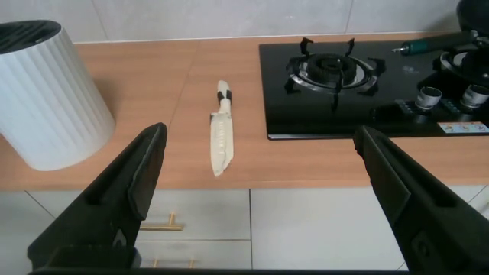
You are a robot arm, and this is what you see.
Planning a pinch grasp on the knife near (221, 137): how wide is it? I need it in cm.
4.0 centimetres
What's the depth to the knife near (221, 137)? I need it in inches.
The knife near (221, 137) sits about 17.2 inches away.
